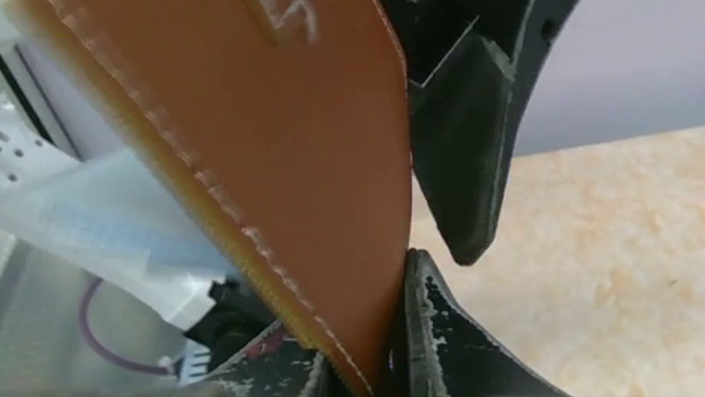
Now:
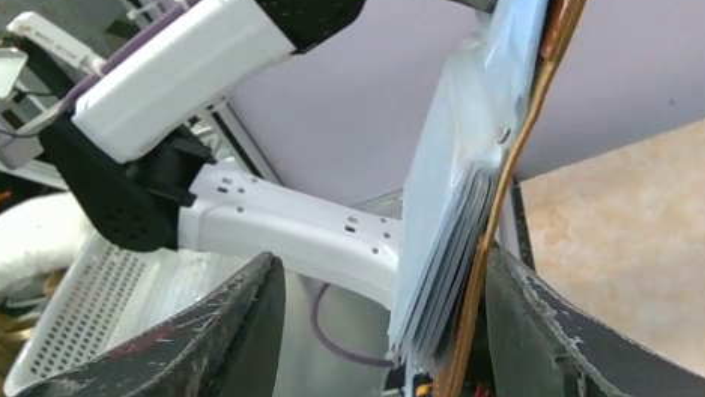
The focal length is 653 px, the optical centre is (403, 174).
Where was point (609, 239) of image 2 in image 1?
hidden
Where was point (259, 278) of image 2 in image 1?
on the gripper
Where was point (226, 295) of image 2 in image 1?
on the gripper
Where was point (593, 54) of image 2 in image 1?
hidden
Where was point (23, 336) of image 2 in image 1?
out of view
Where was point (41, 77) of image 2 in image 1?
out of view
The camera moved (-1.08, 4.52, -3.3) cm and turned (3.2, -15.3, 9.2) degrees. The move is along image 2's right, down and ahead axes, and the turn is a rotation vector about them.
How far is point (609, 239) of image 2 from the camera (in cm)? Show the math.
Same point in image 1: hidden, so can't triangulate
Estimated depth ≈ 65.6 cm
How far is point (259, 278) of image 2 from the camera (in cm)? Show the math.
Same point in image 1: it moves with the camera, so can't triangulate
Estimated depth ≈ 12.1 cm
